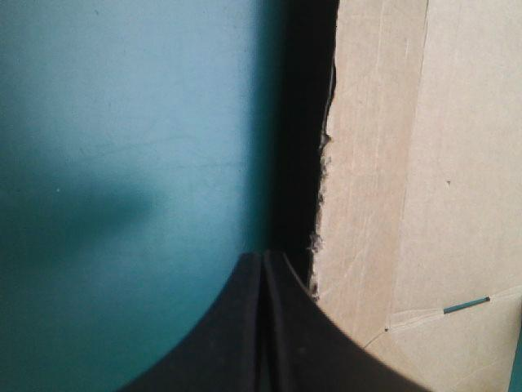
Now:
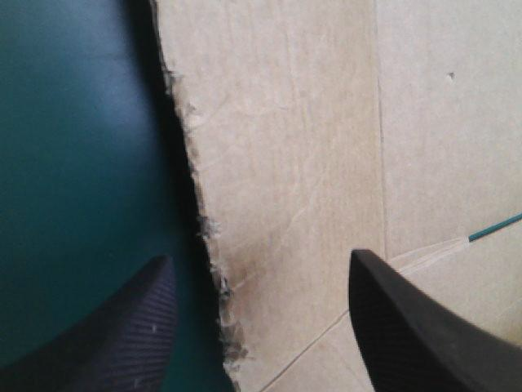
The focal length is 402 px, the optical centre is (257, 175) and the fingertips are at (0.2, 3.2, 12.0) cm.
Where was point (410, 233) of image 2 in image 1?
[408, 295]
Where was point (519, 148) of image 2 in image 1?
[481, 246]
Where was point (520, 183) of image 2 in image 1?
[479, 274]
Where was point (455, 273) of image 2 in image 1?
[432, 338]
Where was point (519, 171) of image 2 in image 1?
[480, 265]
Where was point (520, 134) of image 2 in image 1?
[483, 236]
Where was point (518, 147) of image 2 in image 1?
[480, 246]
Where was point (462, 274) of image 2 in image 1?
[436, 340]
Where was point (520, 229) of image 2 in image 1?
[477, 312]
